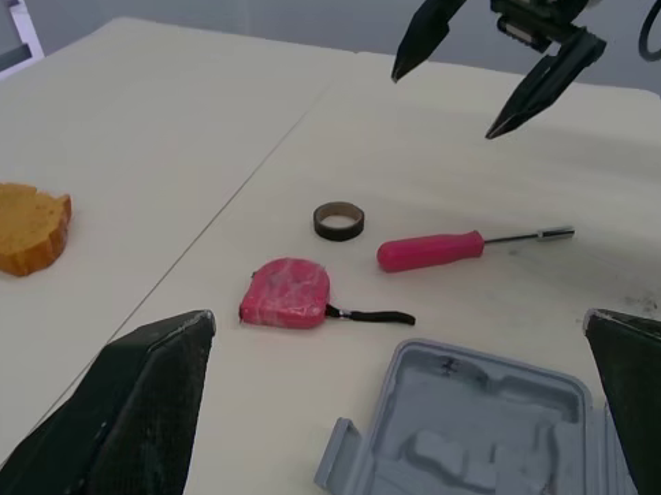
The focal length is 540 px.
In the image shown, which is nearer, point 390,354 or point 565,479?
point 565,479

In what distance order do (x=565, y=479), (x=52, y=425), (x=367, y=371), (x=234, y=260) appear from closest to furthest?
1. (x=52, y=425)
2. (x=565, y=479)
3. (x=367, y=371)
4. (x=234, y=260)

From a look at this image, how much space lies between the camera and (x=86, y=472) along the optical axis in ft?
0.185

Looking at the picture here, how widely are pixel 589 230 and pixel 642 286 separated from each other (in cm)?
7.0

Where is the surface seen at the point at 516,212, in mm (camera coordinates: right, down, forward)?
(163, -30, 467)

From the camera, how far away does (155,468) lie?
7.0cm

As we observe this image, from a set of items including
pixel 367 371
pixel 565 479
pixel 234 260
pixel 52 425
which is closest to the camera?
pixel 52 425

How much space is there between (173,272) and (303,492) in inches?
8.11

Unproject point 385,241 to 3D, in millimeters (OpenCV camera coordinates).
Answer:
(45, -4, 442)

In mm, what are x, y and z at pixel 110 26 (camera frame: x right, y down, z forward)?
(-322, -323, 815)

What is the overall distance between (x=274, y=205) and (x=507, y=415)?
0.268m

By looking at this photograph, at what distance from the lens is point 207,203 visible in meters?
0.487

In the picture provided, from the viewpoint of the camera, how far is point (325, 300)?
0.378 meters

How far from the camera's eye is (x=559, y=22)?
29.8cm

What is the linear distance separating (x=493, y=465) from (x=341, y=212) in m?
0.252

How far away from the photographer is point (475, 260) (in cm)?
42.3

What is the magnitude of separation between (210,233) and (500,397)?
0.265 metres

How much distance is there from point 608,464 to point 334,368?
0.166m

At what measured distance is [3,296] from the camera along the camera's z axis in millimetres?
404

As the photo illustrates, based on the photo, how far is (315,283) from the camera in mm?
387

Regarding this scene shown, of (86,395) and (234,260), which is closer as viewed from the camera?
(86,395)

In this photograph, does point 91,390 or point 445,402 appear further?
point 445,402

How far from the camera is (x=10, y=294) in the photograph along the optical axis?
1.330ft
